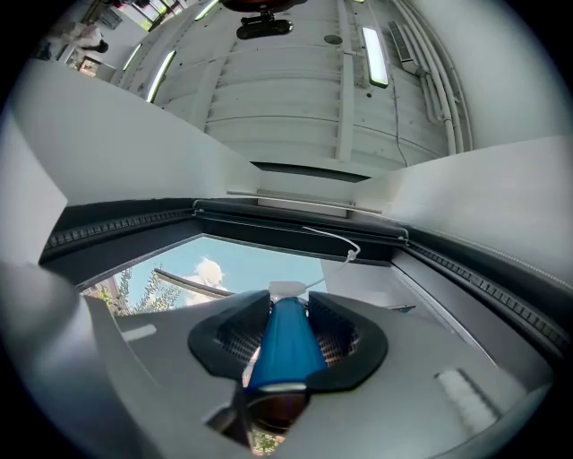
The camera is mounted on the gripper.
(1) Could you estimate how far the roller housing at x=295, y=220 is from the camera?
Solution: 0.348 m
(2) Estimate how far the roller housing at x=295, y=220 lies from pixel x=187, y=206 in the physical scene.
Solution: 0.345 m
(3) Distance of pixel x=286, y=160 from the lens?
Solution: 1.110 m
(4) From where this photo was taken, how far away is pixel x=340, y=123?
Solution: 1.062 m
